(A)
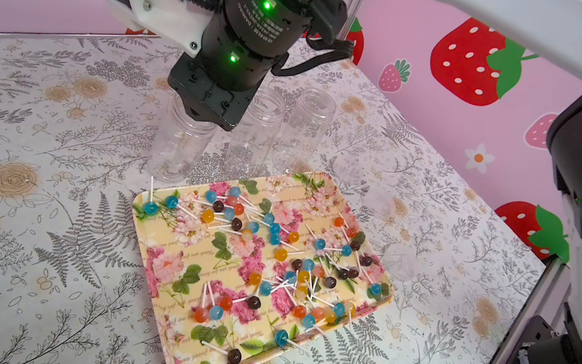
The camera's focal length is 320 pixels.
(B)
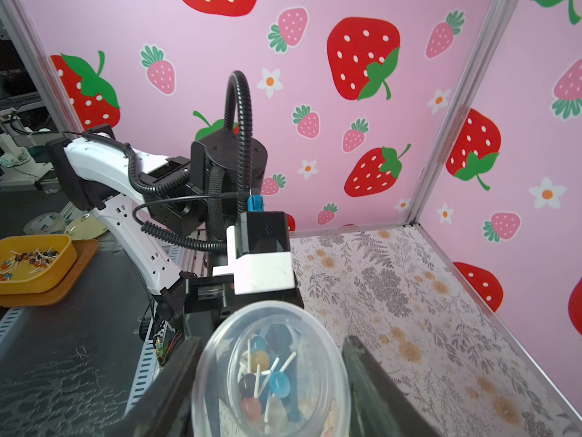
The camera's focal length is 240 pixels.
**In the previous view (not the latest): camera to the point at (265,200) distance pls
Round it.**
44 centimetres, roughly.

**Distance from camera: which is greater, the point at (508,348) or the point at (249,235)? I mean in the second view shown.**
The point at (508,348), it's more distant.

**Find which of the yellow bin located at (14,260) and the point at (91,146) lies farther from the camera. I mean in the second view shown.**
The yellow bin located at (14,260).

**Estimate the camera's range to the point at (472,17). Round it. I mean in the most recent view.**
About 61 centimetres.

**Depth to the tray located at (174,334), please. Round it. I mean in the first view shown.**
The camera is 30 centimetres from the tray located at (174,334).

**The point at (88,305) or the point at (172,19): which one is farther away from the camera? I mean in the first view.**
Probably the point at (88,305).

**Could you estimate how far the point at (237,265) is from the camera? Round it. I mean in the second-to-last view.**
It's about 36 centimetres away.

